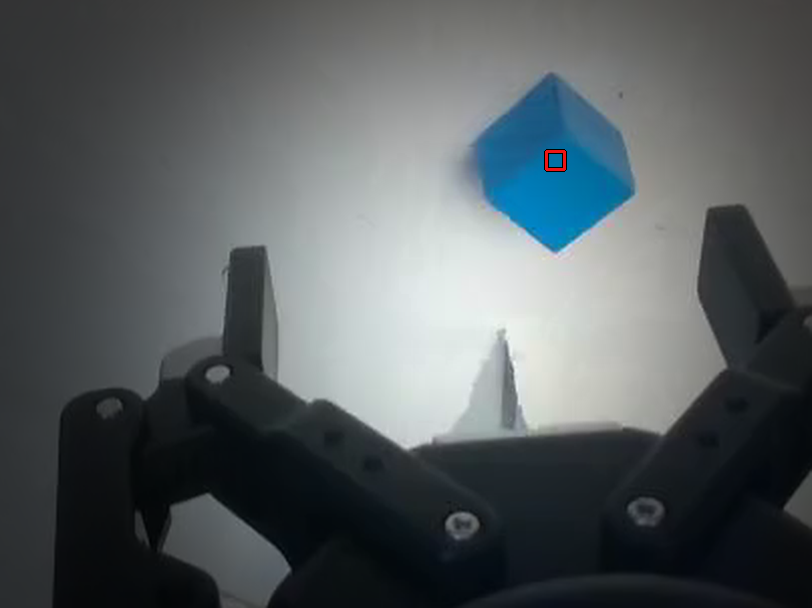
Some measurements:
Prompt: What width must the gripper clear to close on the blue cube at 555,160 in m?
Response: 0.068 meters

